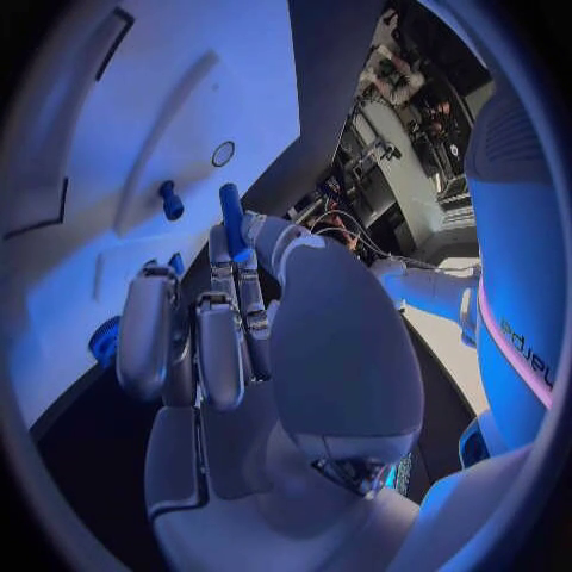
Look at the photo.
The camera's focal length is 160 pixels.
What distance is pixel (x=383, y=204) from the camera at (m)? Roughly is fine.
1.20 meters
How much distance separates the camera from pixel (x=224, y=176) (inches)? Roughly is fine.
6 inches
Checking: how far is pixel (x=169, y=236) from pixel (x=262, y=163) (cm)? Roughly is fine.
13 centimeters
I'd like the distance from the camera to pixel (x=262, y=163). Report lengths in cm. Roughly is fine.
18 centimeters
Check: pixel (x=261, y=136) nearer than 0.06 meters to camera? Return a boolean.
False
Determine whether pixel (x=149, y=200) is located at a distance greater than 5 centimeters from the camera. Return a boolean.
True
